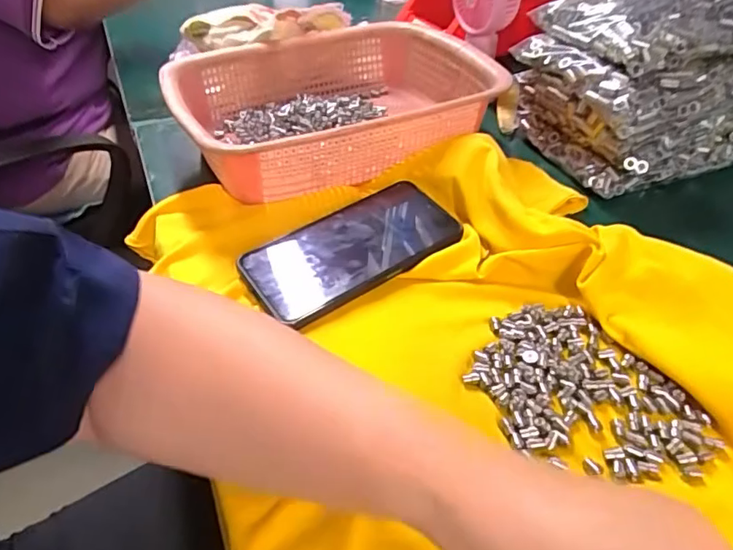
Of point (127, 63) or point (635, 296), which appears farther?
point (127, 63)

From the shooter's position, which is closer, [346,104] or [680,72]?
[680,72]

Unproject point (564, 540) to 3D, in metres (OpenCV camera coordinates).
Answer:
(0.060, 0.081, 0.164)

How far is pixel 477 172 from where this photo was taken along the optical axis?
42.3 centimetres

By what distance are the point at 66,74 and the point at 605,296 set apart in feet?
3.112

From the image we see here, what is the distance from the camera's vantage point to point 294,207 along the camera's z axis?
437 millimetres

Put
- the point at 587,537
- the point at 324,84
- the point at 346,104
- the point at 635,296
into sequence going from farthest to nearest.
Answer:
the point at 324,84, the point at 346,104, the point at 635,296, the point at 587,537

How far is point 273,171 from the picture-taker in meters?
0.426

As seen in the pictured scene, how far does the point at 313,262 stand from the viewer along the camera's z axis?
38.9cm

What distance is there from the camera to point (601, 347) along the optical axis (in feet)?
1.140

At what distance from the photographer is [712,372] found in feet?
1.095

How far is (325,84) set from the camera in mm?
606

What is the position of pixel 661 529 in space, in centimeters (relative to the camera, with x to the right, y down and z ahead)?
(8.6, 7.4, 15.8)

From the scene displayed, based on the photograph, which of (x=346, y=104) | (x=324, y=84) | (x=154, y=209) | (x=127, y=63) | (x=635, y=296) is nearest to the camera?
(x=635, y=296)

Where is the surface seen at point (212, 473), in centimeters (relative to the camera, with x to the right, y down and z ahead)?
(-7.2, 9.3, 24.7)

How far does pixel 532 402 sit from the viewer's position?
31.3 cm

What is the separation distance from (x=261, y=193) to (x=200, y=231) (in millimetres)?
58

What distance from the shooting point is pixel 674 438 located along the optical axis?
0.299m

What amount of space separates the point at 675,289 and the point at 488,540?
271mm

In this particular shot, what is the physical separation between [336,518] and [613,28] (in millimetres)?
415

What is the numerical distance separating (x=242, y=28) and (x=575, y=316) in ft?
1.643

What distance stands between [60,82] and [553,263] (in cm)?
91.8

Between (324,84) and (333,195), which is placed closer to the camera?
(333,195)
